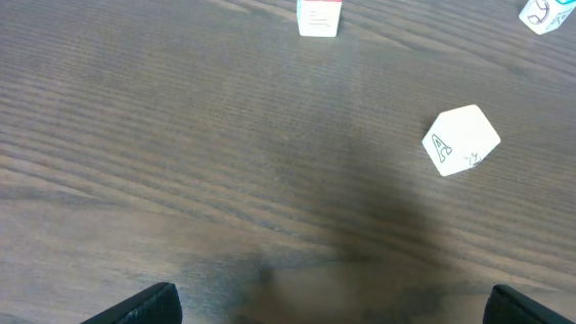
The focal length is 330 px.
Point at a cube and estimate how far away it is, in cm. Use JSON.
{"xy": [317, 25], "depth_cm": 25.6}
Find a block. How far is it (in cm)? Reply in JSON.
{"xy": [462, 138], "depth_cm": 19.7}
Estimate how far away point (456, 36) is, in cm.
29.0
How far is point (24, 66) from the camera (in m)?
0.215
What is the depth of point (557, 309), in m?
0.186
